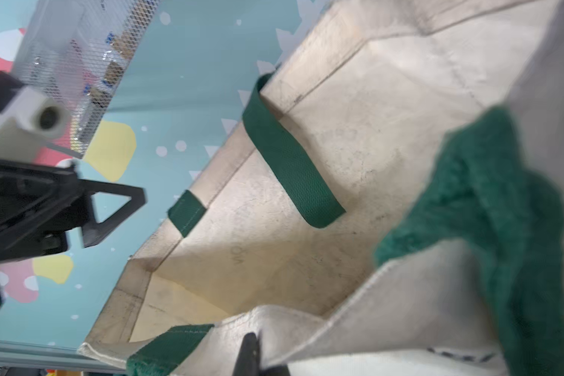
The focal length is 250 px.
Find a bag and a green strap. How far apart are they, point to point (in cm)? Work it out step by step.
Bag: pixel (403, 63), depth ≈ 11.7 cm
Green strap: pixel (285, 156), depth ≈ 18.5 cm
Gap across the image ≈ 5.5 cm
Depth gap = 18.5 − 11.7 = 6.8 cm
Total distance = √(gap across the image² + depth gap²) = √(5.5² + 6.8²) = 8.7 cm
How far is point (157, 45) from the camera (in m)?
0.425
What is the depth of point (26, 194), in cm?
17.8
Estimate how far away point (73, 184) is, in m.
0.189
